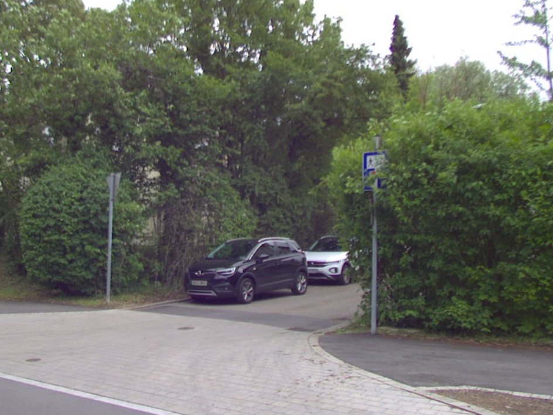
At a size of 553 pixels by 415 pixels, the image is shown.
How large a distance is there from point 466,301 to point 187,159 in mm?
10742

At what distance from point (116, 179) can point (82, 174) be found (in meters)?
1.60

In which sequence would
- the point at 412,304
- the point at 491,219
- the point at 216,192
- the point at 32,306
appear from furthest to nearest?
the point at 216,192 > the point at 32,306 > the point at 412,304 > the point at 491,219

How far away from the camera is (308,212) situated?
71.2ft

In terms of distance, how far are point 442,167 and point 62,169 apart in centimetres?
980

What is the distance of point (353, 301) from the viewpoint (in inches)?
597

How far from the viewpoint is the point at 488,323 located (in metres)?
9.14

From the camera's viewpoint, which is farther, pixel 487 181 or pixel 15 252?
pixel 15 252

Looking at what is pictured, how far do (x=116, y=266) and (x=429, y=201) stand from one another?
8315 mm

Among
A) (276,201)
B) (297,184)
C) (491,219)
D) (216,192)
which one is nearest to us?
(491,219)

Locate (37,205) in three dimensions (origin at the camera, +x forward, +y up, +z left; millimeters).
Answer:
(14541, 66, 6195)

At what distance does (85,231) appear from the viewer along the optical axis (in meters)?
14.3

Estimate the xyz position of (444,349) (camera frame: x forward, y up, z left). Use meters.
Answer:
(8.33, -1.89, -2.22)

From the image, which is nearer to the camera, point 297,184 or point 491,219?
point 491,219

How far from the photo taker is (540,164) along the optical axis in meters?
8.94

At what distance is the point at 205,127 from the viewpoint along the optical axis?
17211 mm

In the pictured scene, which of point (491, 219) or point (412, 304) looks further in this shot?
point (412, 304)

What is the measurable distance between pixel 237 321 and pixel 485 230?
492cm

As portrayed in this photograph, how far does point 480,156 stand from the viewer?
30.1ft

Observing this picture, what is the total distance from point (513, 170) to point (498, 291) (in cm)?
171

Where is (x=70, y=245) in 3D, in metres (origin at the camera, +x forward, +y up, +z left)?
(13.98, -0.90, 5.11)

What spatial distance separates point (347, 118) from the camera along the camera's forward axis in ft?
63.8

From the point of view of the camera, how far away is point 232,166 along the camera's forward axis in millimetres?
19927
